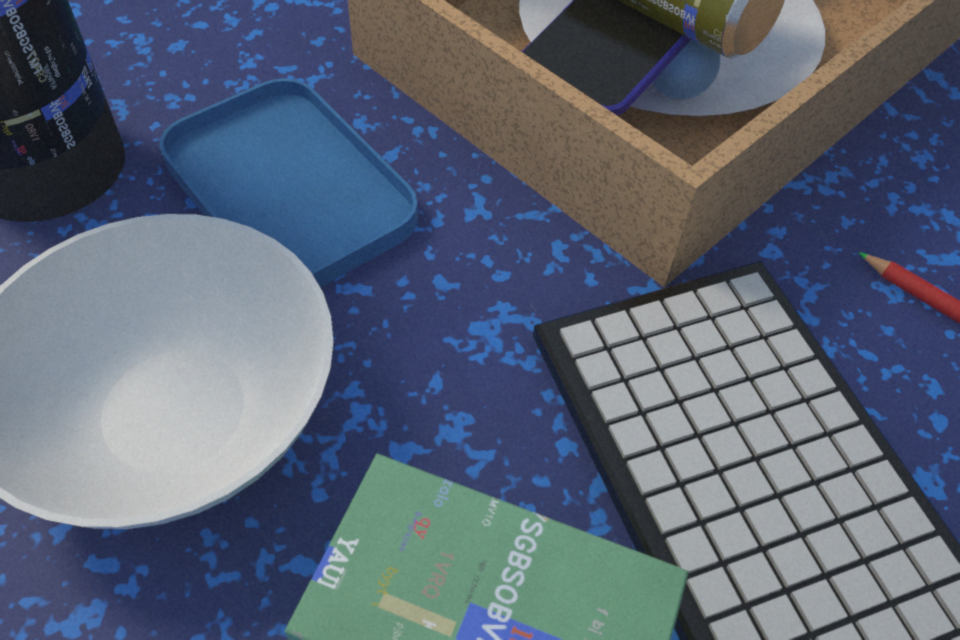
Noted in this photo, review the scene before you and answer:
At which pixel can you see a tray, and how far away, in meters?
(292,176), 0.516 meters

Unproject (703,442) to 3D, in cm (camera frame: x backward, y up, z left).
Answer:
(-41.1, -5.6, -10.2)

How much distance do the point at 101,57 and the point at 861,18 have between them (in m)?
0.508

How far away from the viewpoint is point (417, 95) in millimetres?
556

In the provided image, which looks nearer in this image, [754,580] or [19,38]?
[754,580]

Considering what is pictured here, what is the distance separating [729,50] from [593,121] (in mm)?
99

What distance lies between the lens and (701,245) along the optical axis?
19.01 inches

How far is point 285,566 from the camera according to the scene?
0.386 metres

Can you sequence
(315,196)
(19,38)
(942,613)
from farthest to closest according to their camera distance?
(315,196), (19,38), (942,613)

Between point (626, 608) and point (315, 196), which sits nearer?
point (626, 608)

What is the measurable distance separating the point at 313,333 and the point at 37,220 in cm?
19.5

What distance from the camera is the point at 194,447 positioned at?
0.413m

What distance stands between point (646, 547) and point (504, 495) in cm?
6.7

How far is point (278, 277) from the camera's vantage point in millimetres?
428

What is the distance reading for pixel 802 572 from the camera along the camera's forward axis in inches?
14.71

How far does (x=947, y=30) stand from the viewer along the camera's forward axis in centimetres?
57.9

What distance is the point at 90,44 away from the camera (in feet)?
1.916

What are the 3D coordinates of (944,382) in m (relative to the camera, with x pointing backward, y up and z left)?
(-0.451, -0.031, -0.232)
